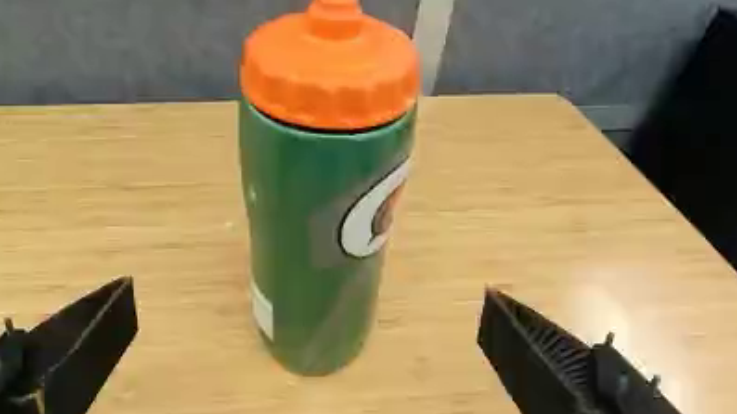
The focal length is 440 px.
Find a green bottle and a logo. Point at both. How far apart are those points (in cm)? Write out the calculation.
Green bottle: pixel (299, 188), depth ~ 17.8 cm
Logo: pixel (372, 214), depth ~ 19.2 cm
Gap across the image ~ 3.3 cm
Depth gap = 19.2 - 17.8 = 1.4 cm
Total distance = sqrt(gap across the image**2 + depth gap**2) = sqrt(3.3**2 + 1.4**2) = 3.6 cm
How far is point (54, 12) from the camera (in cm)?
46.2
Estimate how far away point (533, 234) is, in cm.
37.6
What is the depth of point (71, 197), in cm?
39.0
